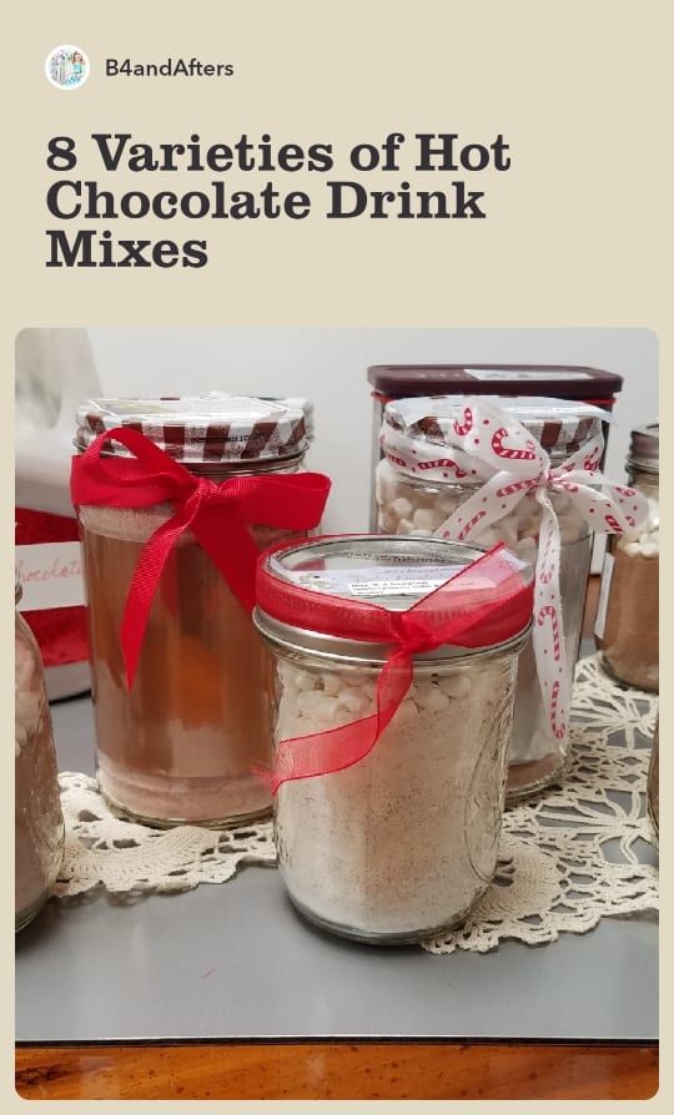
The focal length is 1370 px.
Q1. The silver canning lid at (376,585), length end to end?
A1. 3.6 inches

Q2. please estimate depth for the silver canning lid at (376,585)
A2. 17.2 inches

